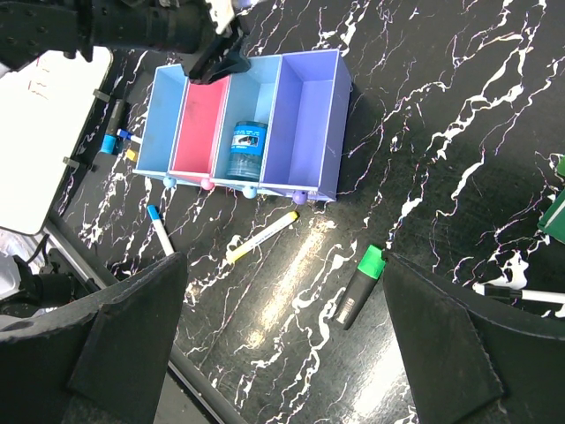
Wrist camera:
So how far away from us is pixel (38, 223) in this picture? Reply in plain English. Depth: 70.5 cm.
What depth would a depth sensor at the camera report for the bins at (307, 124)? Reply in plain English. It's 47.2 cm away.
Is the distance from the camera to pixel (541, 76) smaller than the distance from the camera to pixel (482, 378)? no
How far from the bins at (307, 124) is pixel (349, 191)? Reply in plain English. I get 11.1 cm.
